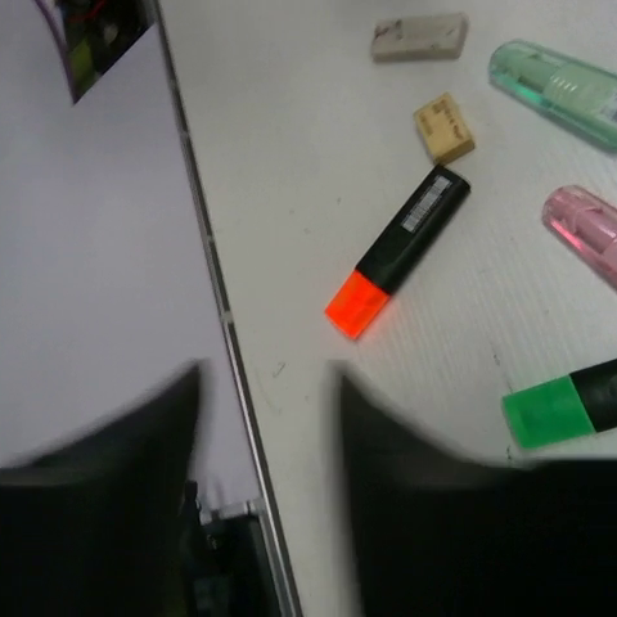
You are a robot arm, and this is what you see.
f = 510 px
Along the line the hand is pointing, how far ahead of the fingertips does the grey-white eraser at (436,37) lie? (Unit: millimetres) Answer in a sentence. Along the tool axis, the grey-white eraser at (436,37) sits beyond the tool tip by 221 mm.
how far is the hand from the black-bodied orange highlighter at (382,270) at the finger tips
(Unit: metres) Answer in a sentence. From the fingertips, the distance to the black-bodied orange highlighter at (382,270) comes to 0.15 m.
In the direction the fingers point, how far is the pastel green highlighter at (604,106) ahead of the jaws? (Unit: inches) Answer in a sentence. Counting only the direction the gripper points, the pastel green highlighter at (604,106) is ahead of the jaw tips by 5 in.
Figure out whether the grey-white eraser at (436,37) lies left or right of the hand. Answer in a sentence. To line up with the grey-white eraser at (436,37), the gripper must shift right.
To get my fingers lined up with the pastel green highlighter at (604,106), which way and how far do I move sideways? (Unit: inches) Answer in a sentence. The horizontal offset in the image from the tool tip to the pastel green highlighter at (604,106) is 6 in right.
